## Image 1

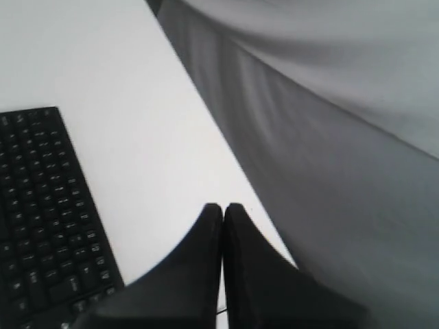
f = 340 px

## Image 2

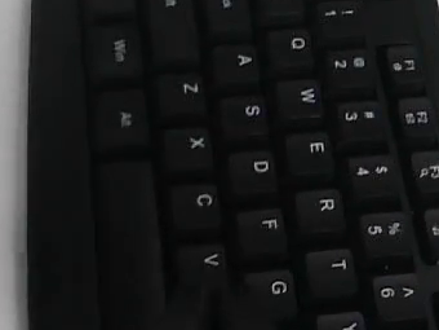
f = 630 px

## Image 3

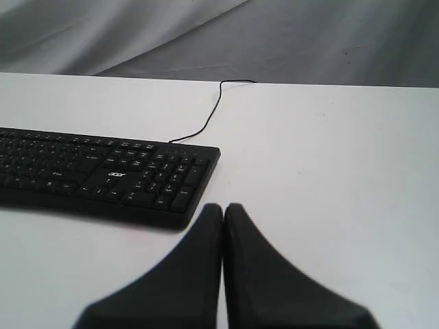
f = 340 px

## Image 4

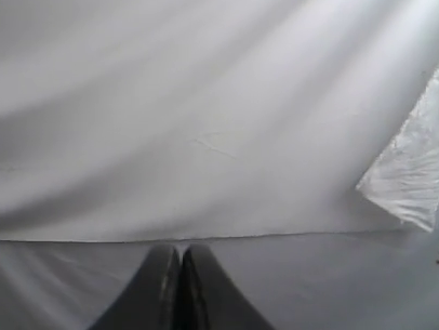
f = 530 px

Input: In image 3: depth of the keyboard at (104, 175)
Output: The distance between the lens and the keyboard at (104, 175) is 42.0 centimeters.
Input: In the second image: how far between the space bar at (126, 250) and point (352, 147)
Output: The distance of the space bar at (126, 250) from point (352, 147) is about 7.9 centimeters.
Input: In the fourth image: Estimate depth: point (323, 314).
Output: The range from the camera to point (323, 314) is 117.8 centimeters.
